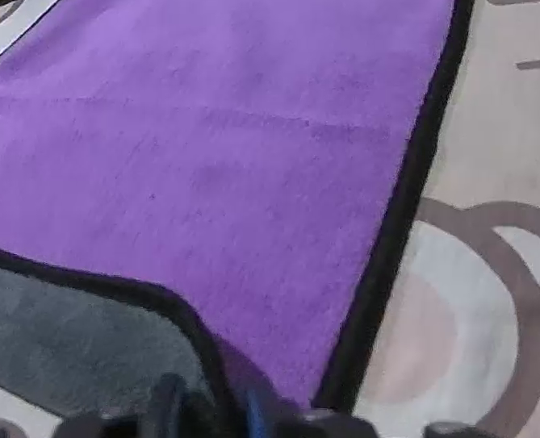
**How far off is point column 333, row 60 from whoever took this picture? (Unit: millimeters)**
~277 millimeters

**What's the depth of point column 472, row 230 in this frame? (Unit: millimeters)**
~201 millimeters

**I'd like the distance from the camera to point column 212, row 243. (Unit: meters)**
~0.218 meters

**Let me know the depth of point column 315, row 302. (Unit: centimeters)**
~19.1 centimeters

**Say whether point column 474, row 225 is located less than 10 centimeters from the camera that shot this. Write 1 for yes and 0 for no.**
0

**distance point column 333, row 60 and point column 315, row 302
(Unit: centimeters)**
~13.4 centimeters

